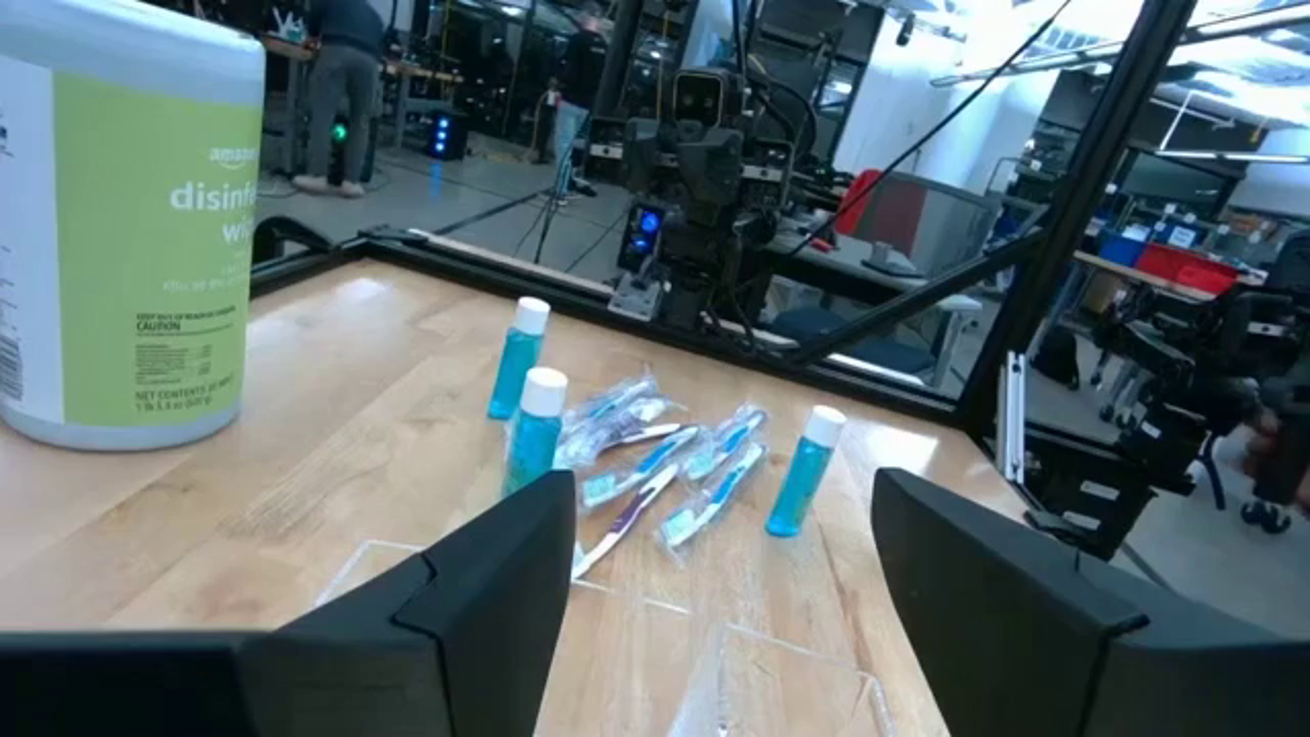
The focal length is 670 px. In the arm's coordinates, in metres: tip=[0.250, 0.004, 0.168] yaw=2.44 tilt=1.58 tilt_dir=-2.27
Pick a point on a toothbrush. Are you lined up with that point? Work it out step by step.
Toothbrush: pixel (643, 500)
Going straight down, the gripper lands: below the image
Gap right in the image ~ 0.022 m
Gap up in the image ~ 0.292 m
Image right, in the arm's axes = (cos(yaw), sin(yaw)) = (cos(2.44), sin(2.44)) = (-0.764, 0.645)
Image up, in the arm's axes = (-sin(yaw), cos(yaw)) = (-0.645, -0.764)
Move = gap right * image right + gap up * image up = 0.022 * (-0.764, 0.645) + 0.292 * (-0.645, -0.764) = (-0.205, -0.209) m
Goal = tip + move = (0.250, 0.004) + (-0.205, -0.209) = (0.045, -0.205) m
Length of the move = sqrt((-0.205)**2 + (-0.209)**2) = 0.293 m
Lined up (within 0.02 m)? 0.293 >= 0.02, so no
